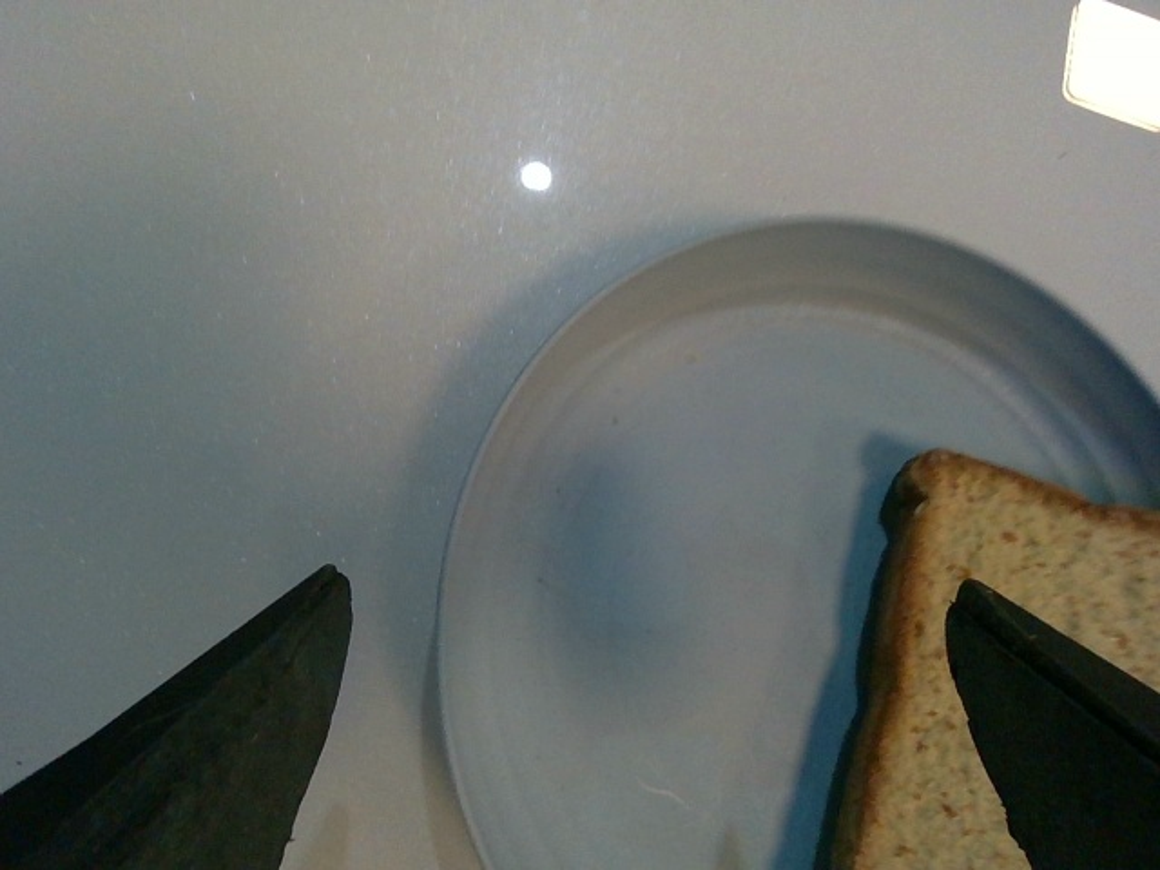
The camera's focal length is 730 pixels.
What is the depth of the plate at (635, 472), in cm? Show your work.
Physical size ≈ 18.9 cm
Opposite edges: (468, 828), (995, 267)
Size in pixels = √((995 − 468)² + (828 − 267)²) = 770 px
Depth = focal length × physical size / size in pixels = 730 × 18.9 / 770 = 17.9 cm
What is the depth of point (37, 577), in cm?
16.4
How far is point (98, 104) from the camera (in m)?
0.188
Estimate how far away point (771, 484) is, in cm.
18.7
